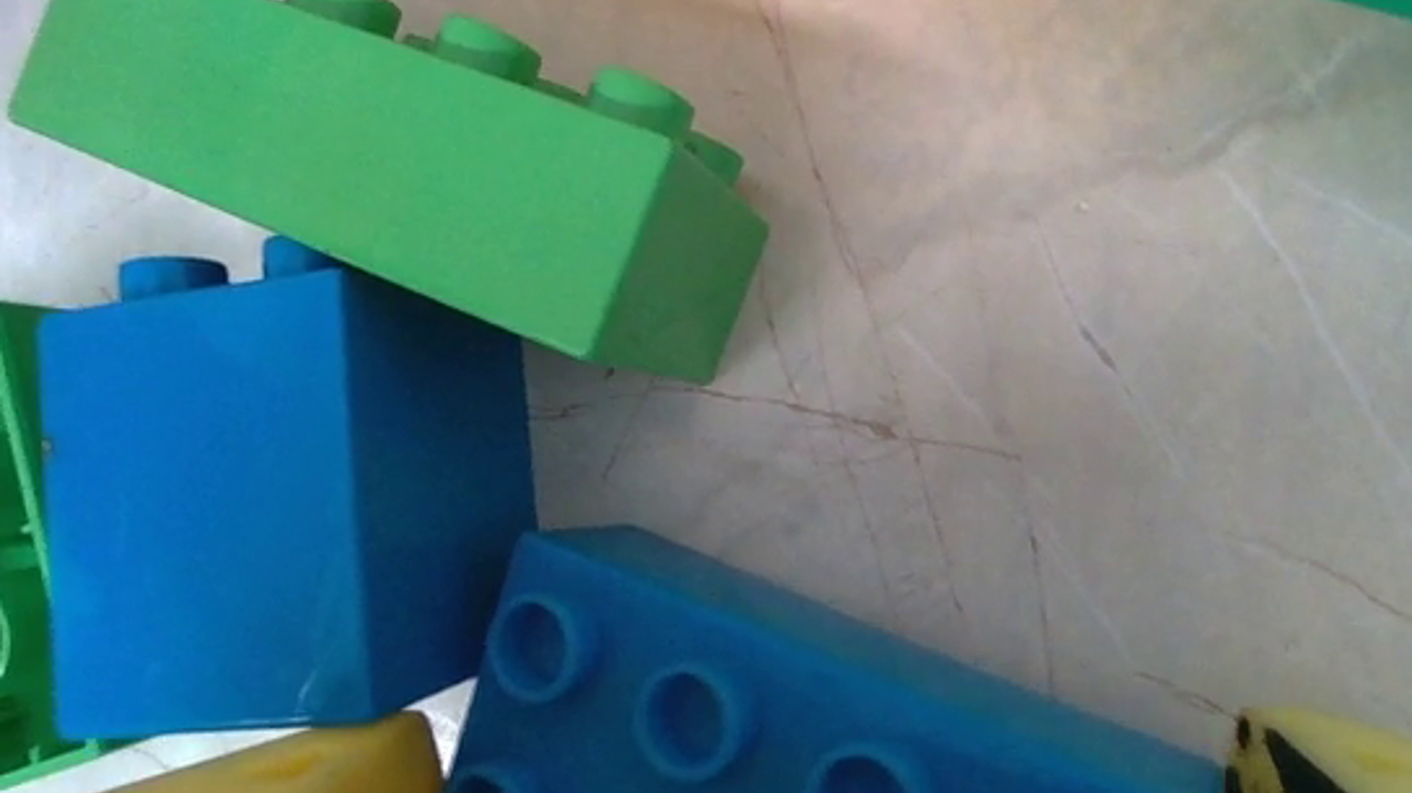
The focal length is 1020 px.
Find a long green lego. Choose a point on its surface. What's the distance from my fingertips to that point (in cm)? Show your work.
Where the fingertips would meet: at (833, 763), depth ≈ 9.3 cm
Long green lego: at (389, 143), depth ≈ 8.5 cm
Forward = object depth − fingertip depth = 8.5 − 9.3 = -0.8 cm
Right of the fingertips ≈ -3.7 cm
Down from the fingertips ≈ -5.5 cm
Distance = √(forward² + right² + down²) = √((-0.8)² + (-3.7)² + (-5.5)²) = 6.7 cm
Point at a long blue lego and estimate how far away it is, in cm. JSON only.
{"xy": [830, 778], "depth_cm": 8.1}
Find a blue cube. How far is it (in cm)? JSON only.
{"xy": [260, 506], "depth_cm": 8.6}
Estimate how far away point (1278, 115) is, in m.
0.101
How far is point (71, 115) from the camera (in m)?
0.092
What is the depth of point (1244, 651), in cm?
9.9
